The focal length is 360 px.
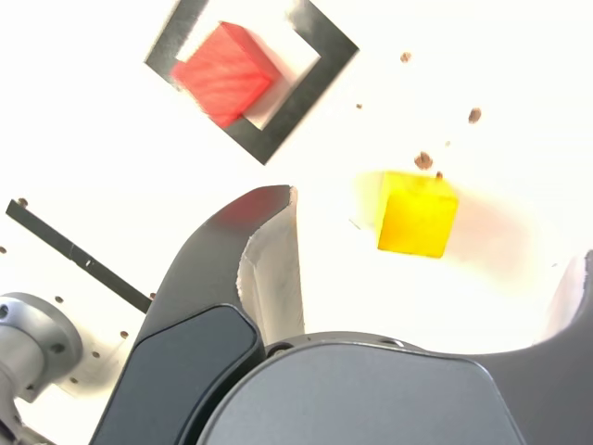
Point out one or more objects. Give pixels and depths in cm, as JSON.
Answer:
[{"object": "yellow cube", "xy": [417, 213], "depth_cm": 21.3}, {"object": "red cube", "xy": [221, 72], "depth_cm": 19.6}]

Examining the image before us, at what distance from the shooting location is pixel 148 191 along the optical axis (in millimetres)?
281

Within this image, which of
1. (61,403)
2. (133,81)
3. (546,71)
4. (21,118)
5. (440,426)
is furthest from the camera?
(61,403)

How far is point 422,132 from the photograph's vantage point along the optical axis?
23.1 cm

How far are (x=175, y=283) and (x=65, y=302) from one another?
336 millimetres

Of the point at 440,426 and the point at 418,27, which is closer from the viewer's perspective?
the point at 440,426

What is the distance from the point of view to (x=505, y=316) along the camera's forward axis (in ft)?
0.904

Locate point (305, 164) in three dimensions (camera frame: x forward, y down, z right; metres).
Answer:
(0.252, -0.041, 0.008)

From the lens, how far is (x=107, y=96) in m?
0.256

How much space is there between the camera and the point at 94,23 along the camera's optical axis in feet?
0.778

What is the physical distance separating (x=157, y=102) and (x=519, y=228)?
264 mm

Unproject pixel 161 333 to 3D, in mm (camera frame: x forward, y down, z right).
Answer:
(70, 22, -26)

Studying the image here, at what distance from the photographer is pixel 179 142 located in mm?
261

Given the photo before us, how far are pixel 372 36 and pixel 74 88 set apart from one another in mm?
210

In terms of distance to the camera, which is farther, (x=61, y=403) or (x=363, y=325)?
(x=61, y=403)

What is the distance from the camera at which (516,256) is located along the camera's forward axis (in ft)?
0.835

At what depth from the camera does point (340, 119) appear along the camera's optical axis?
0.236 metres

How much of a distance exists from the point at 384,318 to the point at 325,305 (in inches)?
1.91
